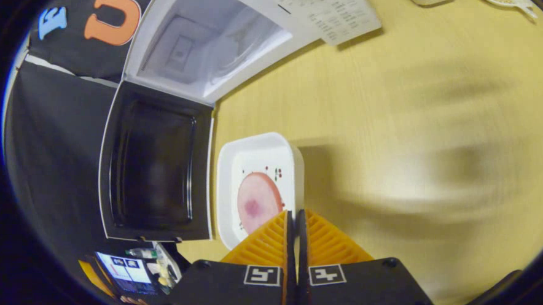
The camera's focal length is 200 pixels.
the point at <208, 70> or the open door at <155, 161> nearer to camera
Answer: the open door at <155, 161>
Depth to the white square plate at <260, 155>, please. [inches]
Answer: around 8.6 in
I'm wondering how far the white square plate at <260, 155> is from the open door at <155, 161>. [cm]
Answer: around 26.9 cm
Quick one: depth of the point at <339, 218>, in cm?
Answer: around 20.9 cm
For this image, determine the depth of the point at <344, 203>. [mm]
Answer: around 206 mm
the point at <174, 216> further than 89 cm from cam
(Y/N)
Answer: N
